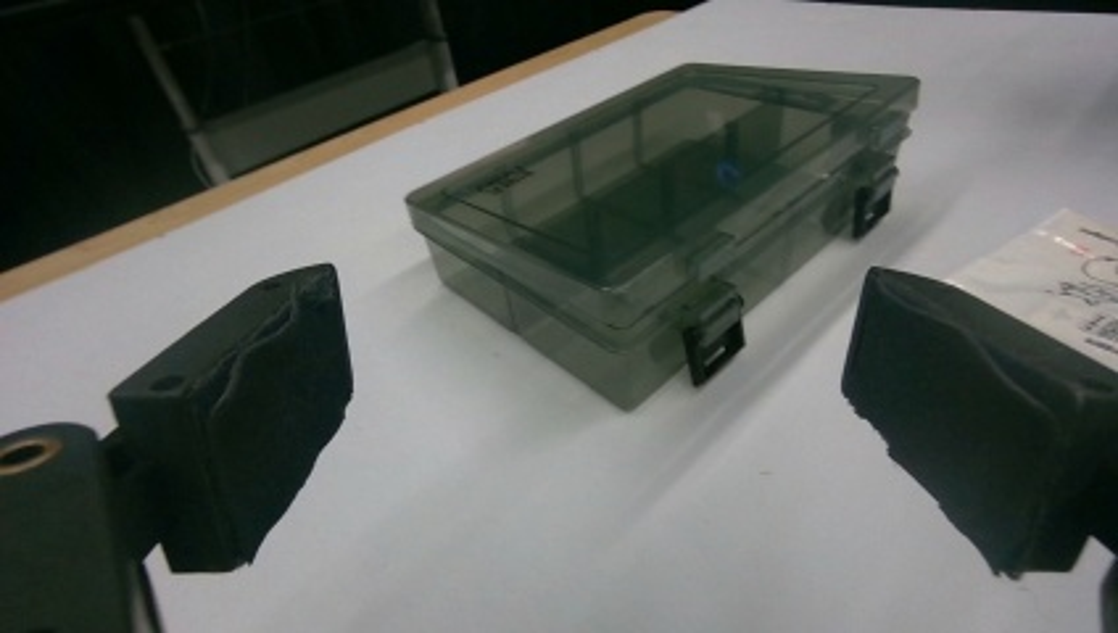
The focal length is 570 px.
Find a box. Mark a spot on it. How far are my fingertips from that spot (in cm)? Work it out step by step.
Where the fingertips would meet: pixel (611, 349), depth ≈ 11.2 cm
Box: pixel (615, 233), depth ≈ 25.6 cm
Forward = object depth − fingertip depth = 25.6 − 11.2 = 14.4 cm
Right of the fingertips ≈ 1.6 cm
Down from the fingertips ≈ -4.3 cm
Straight-line distance = √(forward² + right² + down²) = √(14.4² + 1.6² + (-4.3)²) = 15.1 cm
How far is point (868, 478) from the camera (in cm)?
17.1
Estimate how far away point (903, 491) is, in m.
0.166
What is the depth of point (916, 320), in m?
0.077
